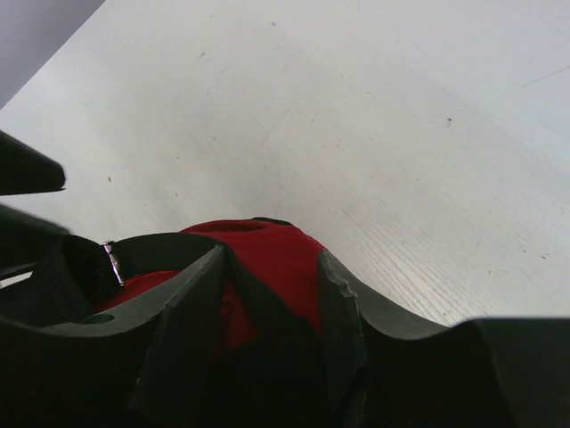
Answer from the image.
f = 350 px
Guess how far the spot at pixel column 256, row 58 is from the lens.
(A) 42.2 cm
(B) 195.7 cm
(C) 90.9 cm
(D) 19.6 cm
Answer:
(A) 42.2 cm
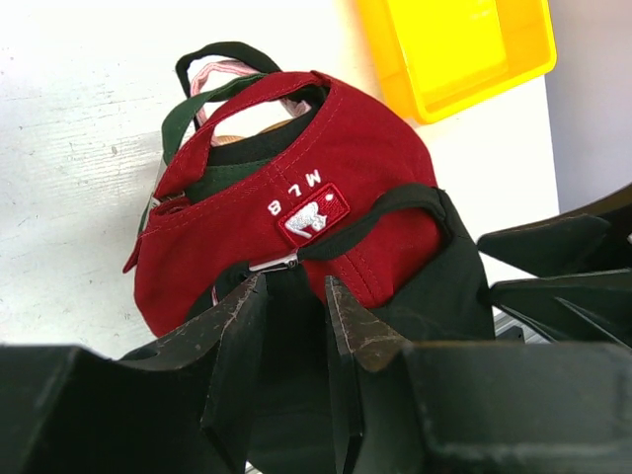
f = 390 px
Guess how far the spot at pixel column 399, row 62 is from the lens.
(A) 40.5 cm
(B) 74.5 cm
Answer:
(A) 40.5 cm
